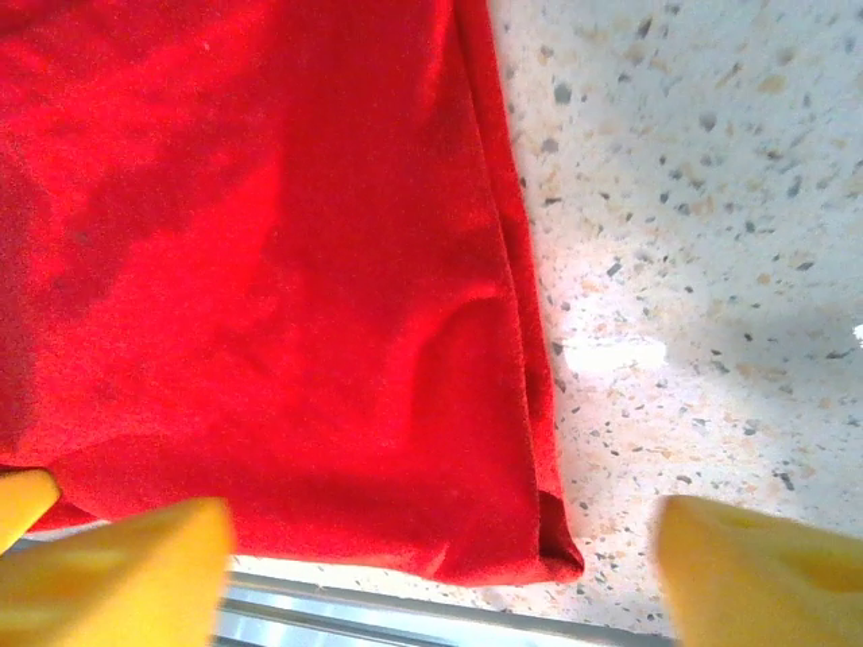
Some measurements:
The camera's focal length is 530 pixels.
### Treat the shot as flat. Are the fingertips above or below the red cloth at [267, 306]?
below

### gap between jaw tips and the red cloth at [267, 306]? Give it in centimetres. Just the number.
8.9

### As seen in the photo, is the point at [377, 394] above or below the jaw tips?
above

